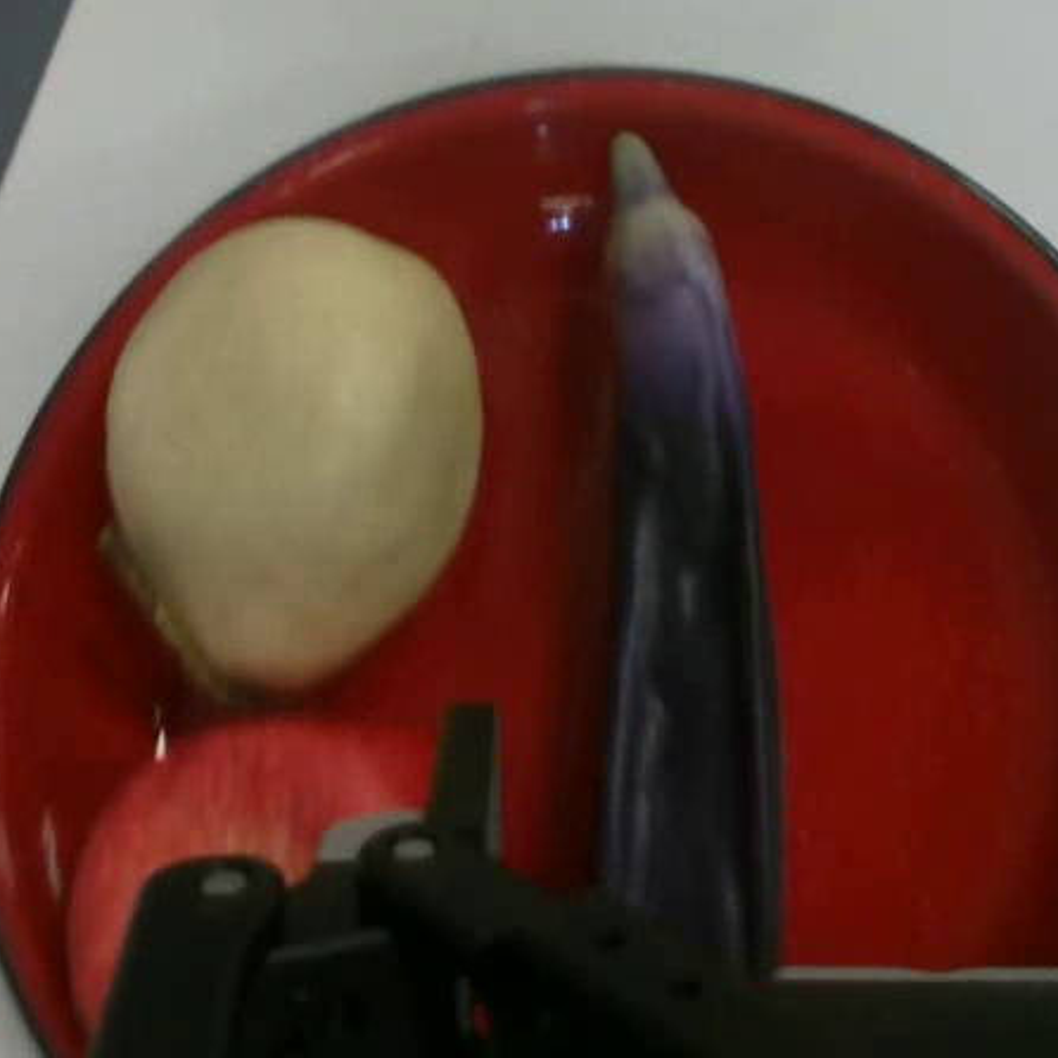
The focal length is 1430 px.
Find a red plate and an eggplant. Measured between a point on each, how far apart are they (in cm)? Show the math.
Red plate: pixel (997, 537), depth ≈ 30.1 cm
Eggplant: pixel (682, 587), depth ≈ 27.9 cm
Gap in the image plane ≈ 6.8 cm
Depth gap = 30.1 - 27.9 = 2.2 cm
Distance = sqrt(gap in the image plane^2 + depth gap^2) = sqrt(6.8^2 + 2.2^2) = 7.1 cm
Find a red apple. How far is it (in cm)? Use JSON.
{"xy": [190, 831], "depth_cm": 25.6}
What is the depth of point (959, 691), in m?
0.295
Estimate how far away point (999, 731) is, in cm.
29.2
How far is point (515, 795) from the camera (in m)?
0.302
